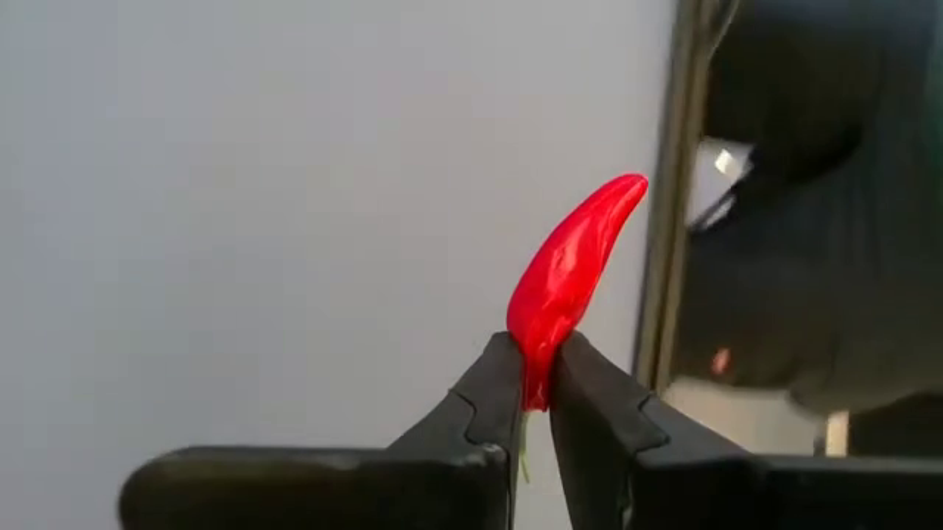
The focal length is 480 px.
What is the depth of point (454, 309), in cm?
16.8
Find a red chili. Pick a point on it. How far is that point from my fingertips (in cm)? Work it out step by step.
Where the fingertips would meet: pixel (520, 353), depth: about 11.0 cm
Red chili: pixel (554, 289), depth: about 9.3 cm
Forward = object depth - fingertip depth = 9.3 - 11.0 = -1.7 cm
Right of the fingertips: about 0.5 cm
Down from the fingertips: about -1.5 cm
Straight-line distance = sqrt(forward^2 + right^2 + down^2) = sqrt((-1.7)^2 + 0.5^2 + (-1.5)^2) = 2.3 cm
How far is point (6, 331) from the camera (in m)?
0.119
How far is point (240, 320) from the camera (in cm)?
14.0
